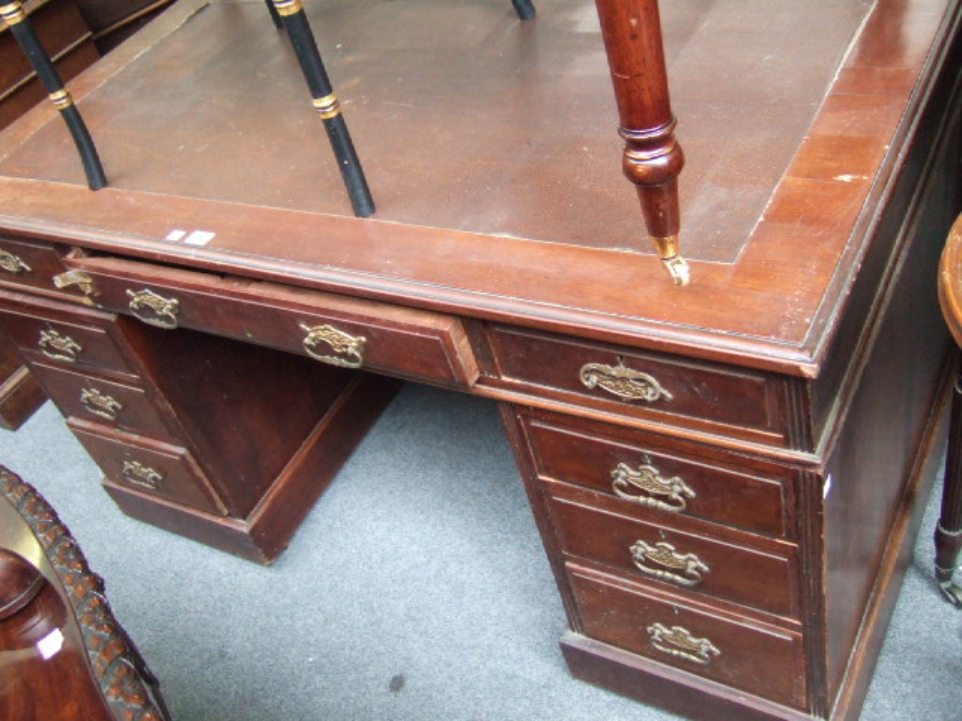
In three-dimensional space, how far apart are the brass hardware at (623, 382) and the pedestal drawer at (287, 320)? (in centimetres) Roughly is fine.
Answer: Approximately 45 centimetres.
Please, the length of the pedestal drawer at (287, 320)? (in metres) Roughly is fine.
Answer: Around 0.53 metres long.
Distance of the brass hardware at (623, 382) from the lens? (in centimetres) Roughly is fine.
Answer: I'd say 174 centimetres.
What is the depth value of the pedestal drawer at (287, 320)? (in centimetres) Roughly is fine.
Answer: Close to 192 centimetres.
